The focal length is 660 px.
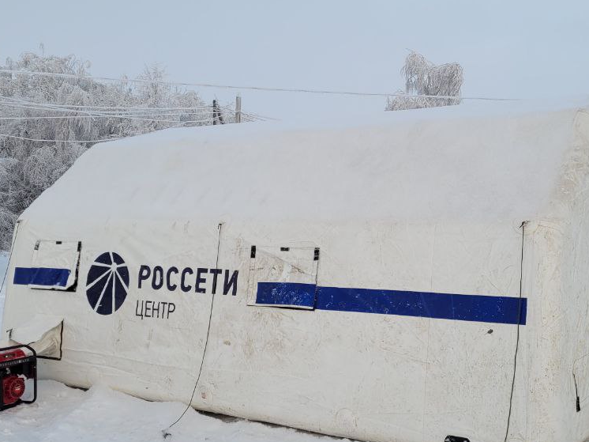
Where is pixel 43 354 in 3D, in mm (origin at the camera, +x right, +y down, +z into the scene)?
(-2669, 1438, 7416)

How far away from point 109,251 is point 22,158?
23764mm

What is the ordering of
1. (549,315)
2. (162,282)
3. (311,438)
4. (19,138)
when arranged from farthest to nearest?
1. (19,138)
2. (162,282)
3. (311,438)
4. (549,315)

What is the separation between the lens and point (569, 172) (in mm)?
4798

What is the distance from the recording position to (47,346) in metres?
7.33

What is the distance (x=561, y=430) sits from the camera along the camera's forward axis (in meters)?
4.48

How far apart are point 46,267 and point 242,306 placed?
2783 millimetres

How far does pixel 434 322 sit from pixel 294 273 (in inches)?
56.3

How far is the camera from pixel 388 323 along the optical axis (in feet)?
17.2

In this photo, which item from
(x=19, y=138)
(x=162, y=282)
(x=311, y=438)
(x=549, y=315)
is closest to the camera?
(x=549, y=315)

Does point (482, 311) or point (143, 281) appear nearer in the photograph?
point (482, 311)

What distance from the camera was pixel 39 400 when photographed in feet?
22.8

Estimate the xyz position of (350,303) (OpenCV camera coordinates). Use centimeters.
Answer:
(47, 69, 548)

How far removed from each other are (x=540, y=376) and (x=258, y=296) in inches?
103

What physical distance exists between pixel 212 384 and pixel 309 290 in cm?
136

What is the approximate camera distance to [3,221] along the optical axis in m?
28.1

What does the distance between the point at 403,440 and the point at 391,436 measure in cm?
11

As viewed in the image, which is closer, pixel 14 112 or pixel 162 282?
pixel 162 282

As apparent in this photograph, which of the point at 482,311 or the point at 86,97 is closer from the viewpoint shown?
the point at 482,311

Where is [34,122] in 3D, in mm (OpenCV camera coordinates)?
(-10860, -4106, 29406)

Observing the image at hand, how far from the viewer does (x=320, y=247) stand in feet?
18.9

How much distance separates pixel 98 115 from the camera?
25.4 metres

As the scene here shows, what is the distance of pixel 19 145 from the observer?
29207mm
